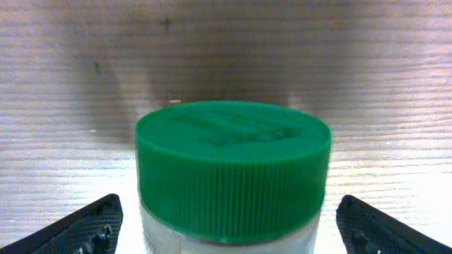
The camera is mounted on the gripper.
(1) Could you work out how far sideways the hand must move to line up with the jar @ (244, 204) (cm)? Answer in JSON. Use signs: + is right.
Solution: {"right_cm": 0.6}
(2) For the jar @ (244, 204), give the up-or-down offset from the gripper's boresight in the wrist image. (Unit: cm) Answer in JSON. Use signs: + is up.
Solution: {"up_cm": 2.0}
